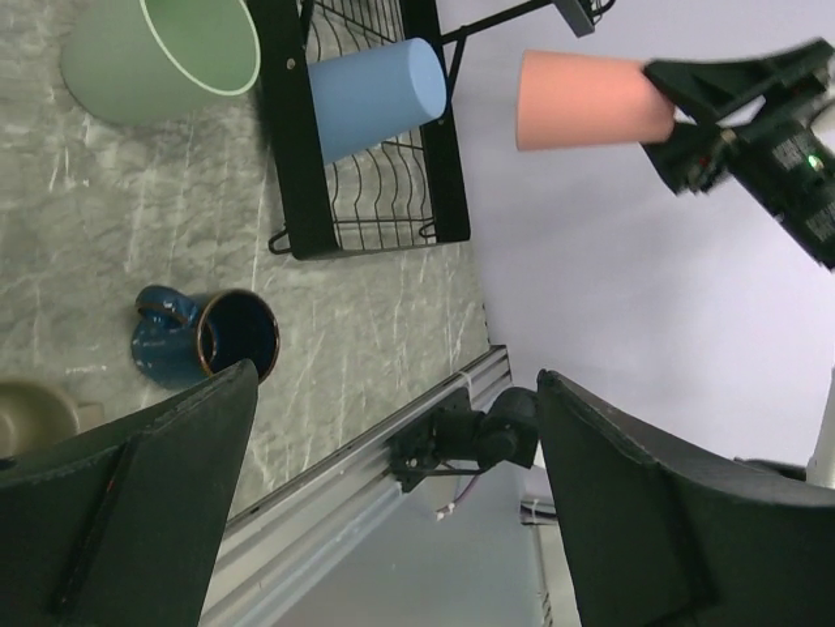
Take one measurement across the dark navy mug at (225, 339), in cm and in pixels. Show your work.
Real span ≈ 9.3 cm
Edge pixels: (133, 335), (279, 342)
Span in pixels = sqrt((279 - 133)^2 + (342 - 335)^2) = 146 px
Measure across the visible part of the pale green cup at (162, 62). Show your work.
Real span ≈ 12.0 cm
Edge pixels: (60, 62), (260, 62)
Span in pixels = 260 - 60 = 200 px
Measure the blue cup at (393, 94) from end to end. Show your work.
Real span ≈ 10.9 cm
Edge pixels: (316, 114), (445, 81)
Span in pixels = sqrt((445 - 316)^2 + (114 - 81)^2) = 133 px
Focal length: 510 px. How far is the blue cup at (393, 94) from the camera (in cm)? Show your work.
Distance = focal length * real span / span in pixels = 510 * 10.9 / 133 = 41.8 cm
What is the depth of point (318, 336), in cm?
49.6
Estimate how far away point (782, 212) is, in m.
0.40
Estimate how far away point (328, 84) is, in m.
0.41
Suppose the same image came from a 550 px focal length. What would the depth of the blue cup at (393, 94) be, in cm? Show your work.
Distance = focal length * real span / span in pixels = 550 * 10.9 / 133 = 45.1 cm
